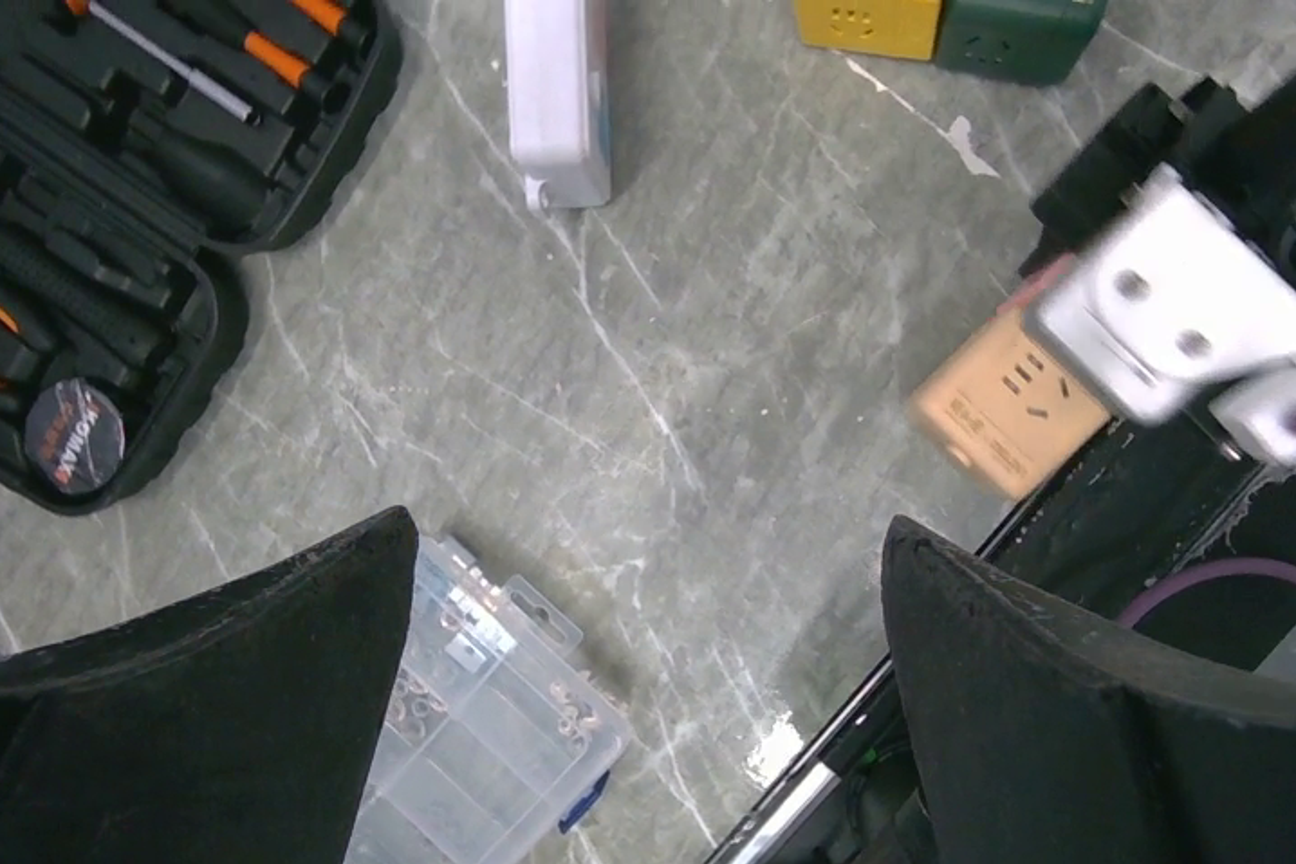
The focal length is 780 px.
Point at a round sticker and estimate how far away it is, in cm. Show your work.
Position in the image: (73, 428)
Edge pixels: (38, 399), (114, 475)
Size in the image = sqrt((114 - 38)^2 + (475 - 399)^2) = 107 px
Physical size: about 5.3 cm
Distance from the camera = focal length * physical size / size in the image = 780 * 5.3 / 107 = 38.6 cm
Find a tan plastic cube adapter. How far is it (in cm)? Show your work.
Position in the image: (1004, 406)
Edge pixels: (956, 352), (1064, 460)
Size in the image = sqrt((1064 - 956)^2 + (460 - 352)^2) = 153 px
Physical size: about 5.8 cm
Distance from the camera = focal length * physical size / size in the image = 780 * 5.8 / 153 = 29.6 cm
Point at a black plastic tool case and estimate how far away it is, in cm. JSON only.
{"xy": [42, 89], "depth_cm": 36.6}
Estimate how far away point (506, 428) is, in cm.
37.9
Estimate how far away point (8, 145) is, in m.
0.367
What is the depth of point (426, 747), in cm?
35.0
